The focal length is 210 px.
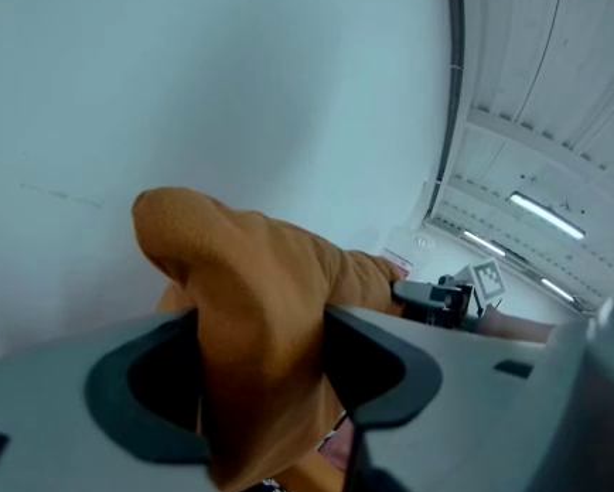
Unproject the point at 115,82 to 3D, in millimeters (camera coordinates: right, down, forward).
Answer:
(-186, -158, 118)

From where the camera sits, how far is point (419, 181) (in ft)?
6.27

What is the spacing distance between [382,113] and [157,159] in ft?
2.28

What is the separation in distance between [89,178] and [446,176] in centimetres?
398.9

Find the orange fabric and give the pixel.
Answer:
(249, 340)

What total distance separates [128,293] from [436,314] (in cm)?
44.8

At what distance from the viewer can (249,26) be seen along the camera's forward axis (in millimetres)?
184

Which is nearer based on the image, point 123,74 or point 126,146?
point 123,74

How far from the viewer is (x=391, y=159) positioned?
0.90 m

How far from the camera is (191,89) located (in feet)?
0.61

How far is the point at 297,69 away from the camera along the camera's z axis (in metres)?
0.29

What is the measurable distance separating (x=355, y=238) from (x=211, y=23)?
0.97m

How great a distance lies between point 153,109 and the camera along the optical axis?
0.543 ft

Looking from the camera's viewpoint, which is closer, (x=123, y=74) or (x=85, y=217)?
(x=123, y=74)

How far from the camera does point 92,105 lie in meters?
0.11

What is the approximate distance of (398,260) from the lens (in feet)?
3.63

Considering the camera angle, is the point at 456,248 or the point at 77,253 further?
the point at 456,248

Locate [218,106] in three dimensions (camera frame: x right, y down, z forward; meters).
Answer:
(-0.111, -0.182, 0.225)
